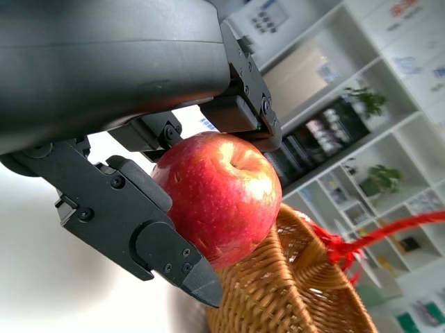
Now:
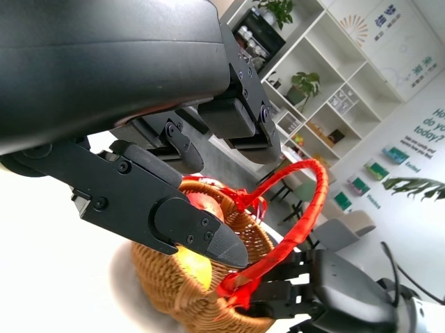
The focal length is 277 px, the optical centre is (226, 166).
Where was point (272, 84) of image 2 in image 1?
[347, 170]
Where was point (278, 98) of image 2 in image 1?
[350, 186]
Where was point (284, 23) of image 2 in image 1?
[372, 115]
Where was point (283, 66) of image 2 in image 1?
[362, 155]
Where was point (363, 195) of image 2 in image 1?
[438, 327]
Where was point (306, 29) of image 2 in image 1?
[395, 125]
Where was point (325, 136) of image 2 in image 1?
[397, 240]
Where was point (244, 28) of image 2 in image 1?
[330, 111]
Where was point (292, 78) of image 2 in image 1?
[370, 168]
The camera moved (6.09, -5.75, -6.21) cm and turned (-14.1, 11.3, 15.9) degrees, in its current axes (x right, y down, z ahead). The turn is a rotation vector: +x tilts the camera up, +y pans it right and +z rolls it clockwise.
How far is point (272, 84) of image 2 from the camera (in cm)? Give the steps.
Same point in image 1: (347, 170)
Lens distortion: small
Corrected for the turn = (347, 170) rotated by (14.1, -11.3, -15.9) degrees = (277, 78)
Shift in y = 78 − 84 = -6 px, too small to triangulate
Depth ≈ 357.3 cm
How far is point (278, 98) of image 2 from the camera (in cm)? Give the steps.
Same point in image 1: (350, 186)
Lens distortion: small
Corrected for the turn = (350, 186) rotated by (14.1, -11.3, -15.9) degrees = (283, 93)
Shift in x = 283 − 278 = 5 px, too small to triangulate
Depth ≈ 360.0 cm
